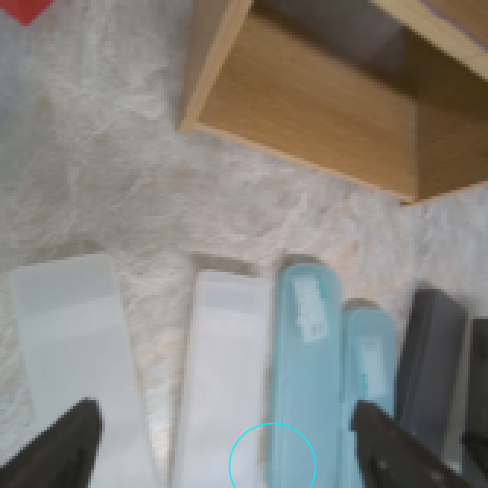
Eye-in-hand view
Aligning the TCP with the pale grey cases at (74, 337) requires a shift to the left.
